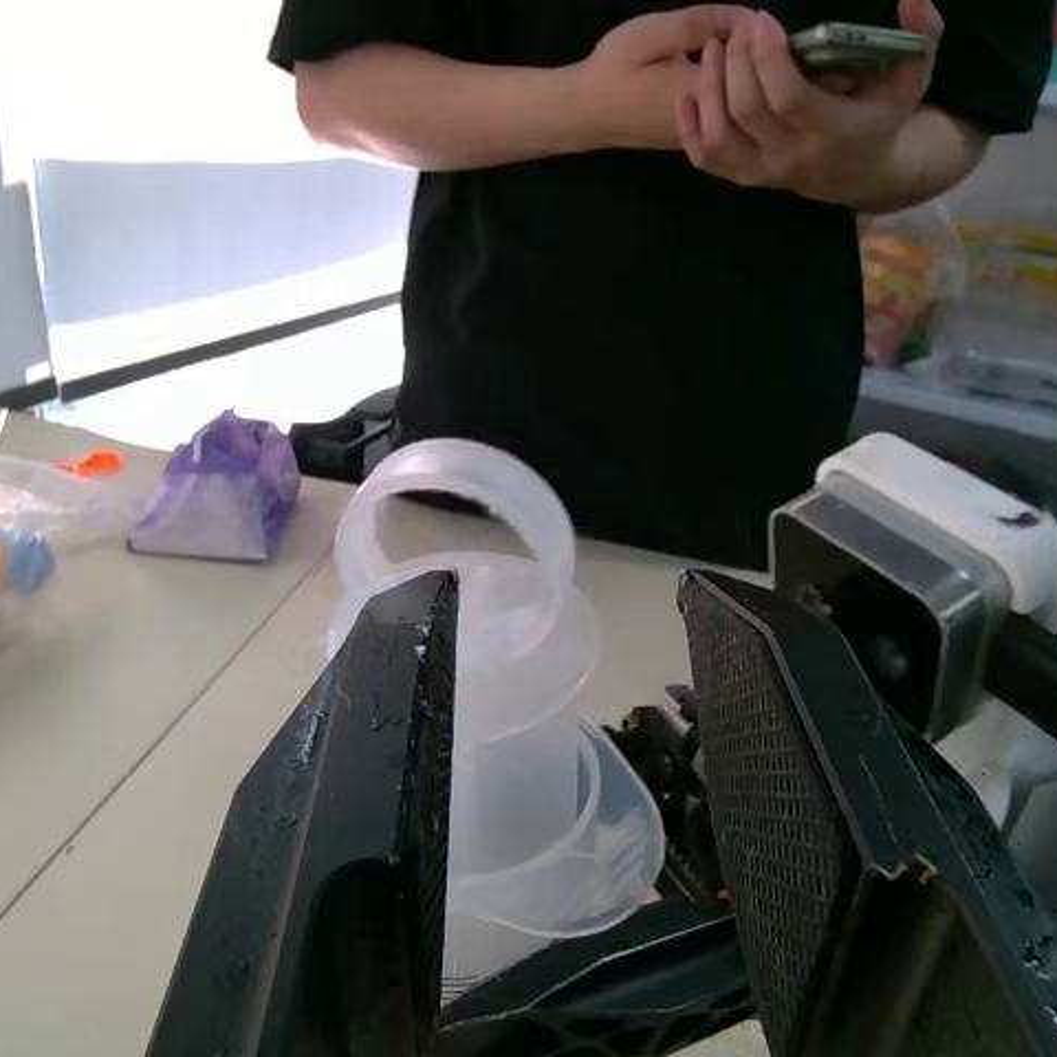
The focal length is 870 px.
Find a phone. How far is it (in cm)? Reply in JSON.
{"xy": [833, 45], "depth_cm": 40.7}
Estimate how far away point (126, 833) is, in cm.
37.6
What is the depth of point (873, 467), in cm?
16.2
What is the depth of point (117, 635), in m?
0.50
